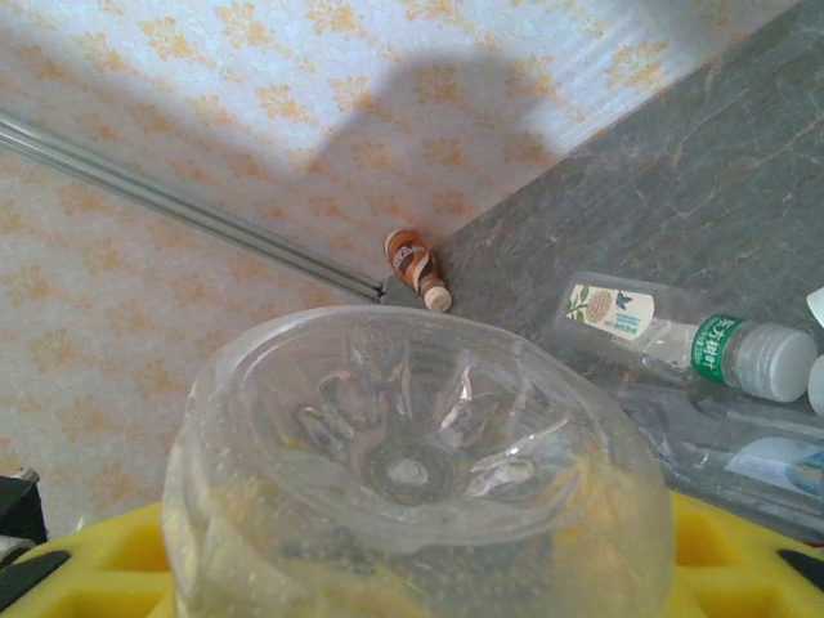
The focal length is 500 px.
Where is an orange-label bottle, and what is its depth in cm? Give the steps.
Location: (410, 258)
Edge pixels: (405, 281), (435, 261)
Size in pixels = sqrt((435 - 405)^2 + (281 - 261)^2) = 36 px
True size ≈ 4.8 cm
Depth = focal length * true size / size in pixels = 500 * 4.8 / 36 = 66.7 cm
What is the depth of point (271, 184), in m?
0.71
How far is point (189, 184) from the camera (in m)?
0.74
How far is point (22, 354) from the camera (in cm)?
62.1
